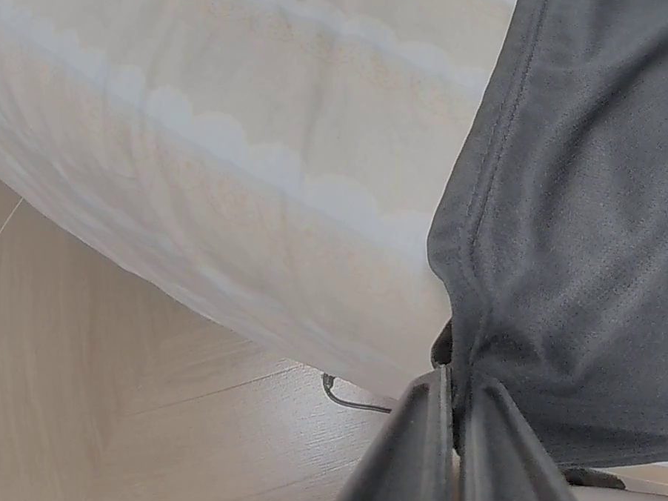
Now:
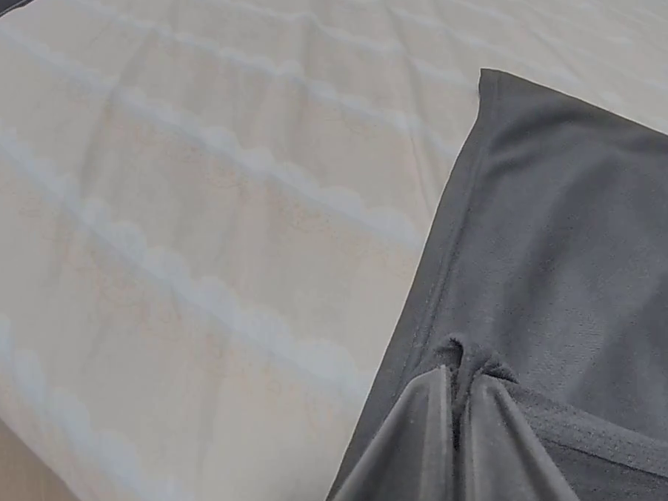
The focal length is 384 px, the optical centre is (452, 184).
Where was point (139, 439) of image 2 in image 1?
[250, 111]
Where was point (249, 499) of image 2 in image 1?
[361, 152]
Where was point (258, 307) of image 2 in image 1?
[367, 17]
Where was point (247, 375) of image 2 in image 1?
[360, 59]
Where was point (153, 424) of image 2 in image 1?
[266, 97]
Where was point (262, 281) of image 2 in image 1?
[369, 1]
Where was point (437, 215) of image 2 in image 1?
out of view
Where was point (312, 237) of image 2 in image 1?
out of view
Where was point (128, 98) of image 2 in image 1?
out of view
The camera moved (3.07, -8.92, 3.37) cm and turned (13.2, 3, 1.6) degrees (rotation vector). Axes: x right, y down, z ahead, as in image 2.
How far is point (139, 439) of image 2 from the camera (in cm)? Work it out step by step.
In image 1: (250, 111)
Lens distortion: too large to triangulate
Depth by eye ≈ 10.1 cm
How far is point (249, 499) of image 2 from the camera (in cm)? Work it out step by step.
In image 1: (361, 152)
Lens distortion: too large to triangulate
Depth by eye ≈ 10.1 cm
